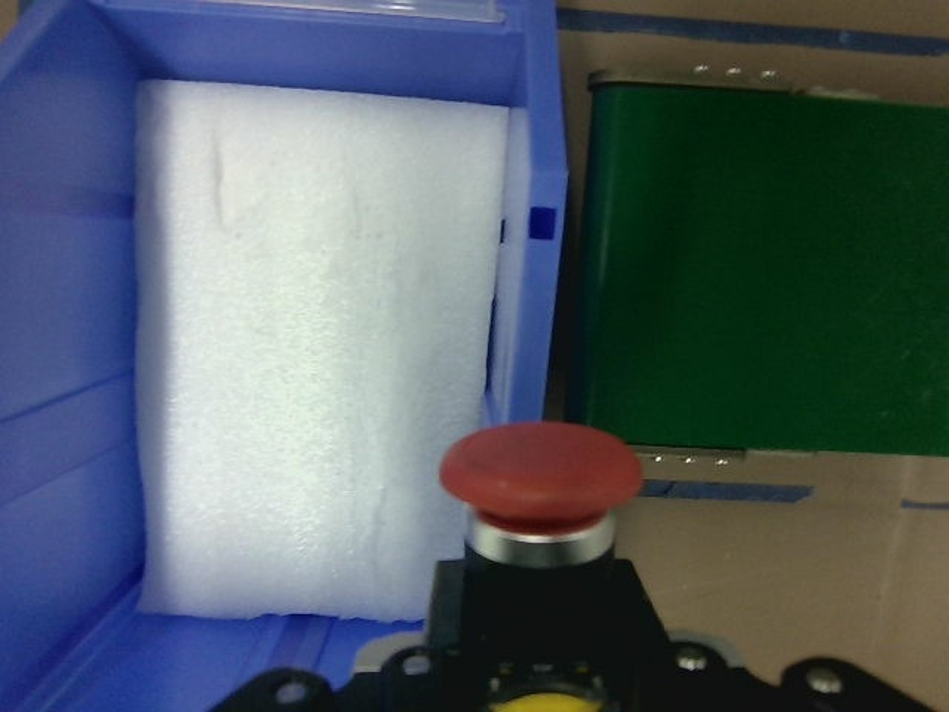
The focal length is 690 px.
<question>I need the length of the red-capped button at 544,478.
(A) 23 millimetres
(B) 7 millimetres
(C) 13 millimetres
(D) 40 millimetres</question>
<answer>D</answer>
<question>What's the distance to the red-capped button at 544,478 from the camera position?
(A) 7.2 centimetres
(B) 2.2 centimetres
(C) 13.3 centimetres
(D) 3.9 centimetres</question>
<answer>C</answer>
